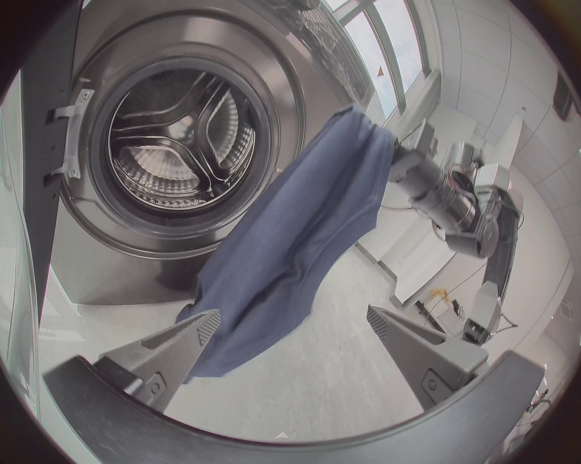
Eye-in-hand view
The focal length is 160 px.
Q: closest to cam between the surface at (283,282) and the surface at (418,264)?
Options: the surface at (283,282) | the surface at (418,264)
A: the surface at (283,282)
Q: What's the camera depth reading for the surface at (262,140)?
Options: 15.8cm | 26.7cm
A: 26.7cm
Q: what depth is the surface at (146,242) at
Options: 101.4cm | 12.4cm | 50.4cm | 25.0cm
A: 25.0cm
Q: Give me the direct distance from the surface at (353,256) to the surface at (283,282).
Options: 191.1cm | 55.9cm | 84.2cm | 126.9cm
A: 191.1cm
